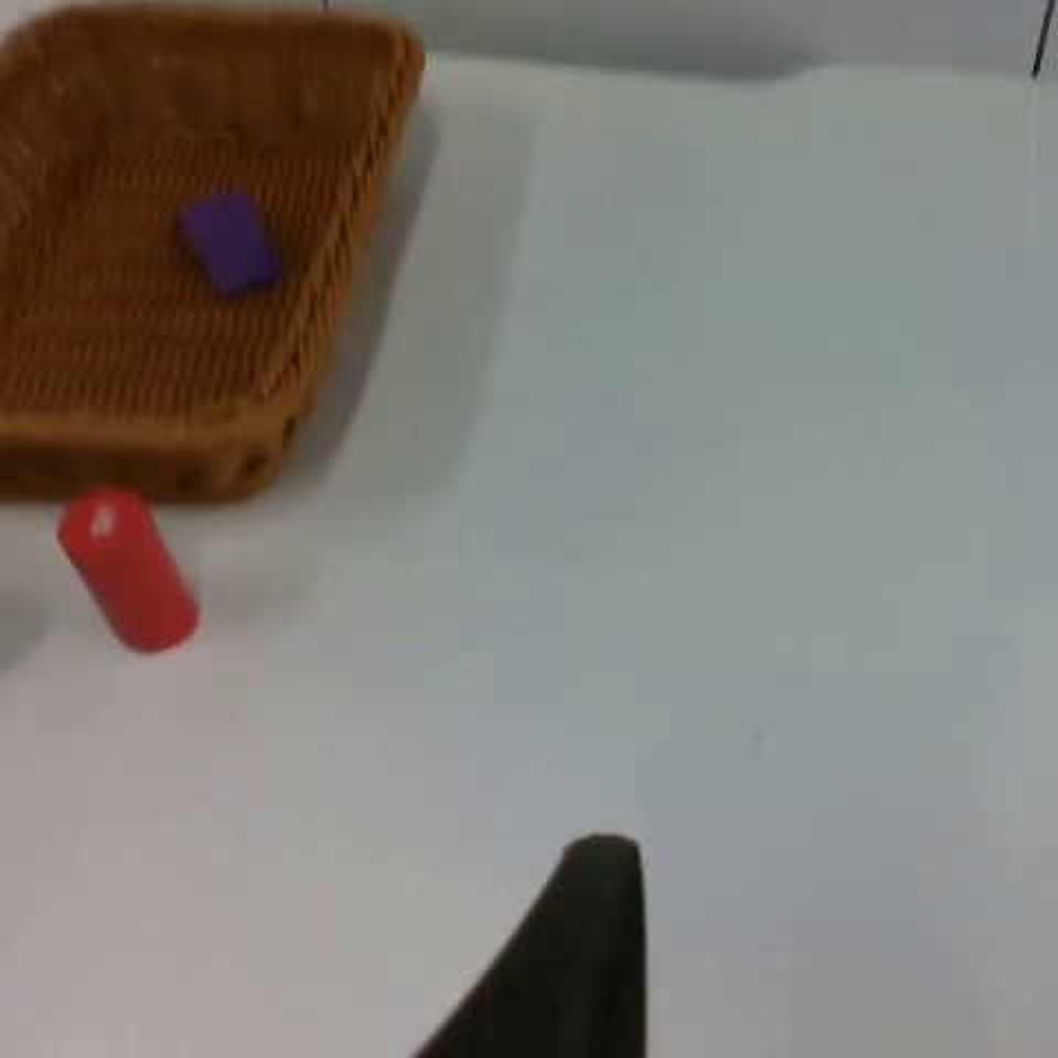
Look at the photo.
To be placed on the purple block at (223, 230), does the cylinder have to go down or up in the frame?
1) up 2) down
1
What displacement of the basket at (159, 386), in camera-frame left/right, up/down and forward/back, would make it coincide with the purple block at (223, 230)?
1) right 1.6 cm / up 7.2 cm / forward 2.9 cm 2) right 1.6 cm / down 7.2 cm / forward 2.9 cm
1
Compared with 5 cm, is the purple block at (223, 230) narrower?
1) Yes 2) No
1
which direction does the cylinder have to move sideways to be centered in the pic?
1) left 2) right
2
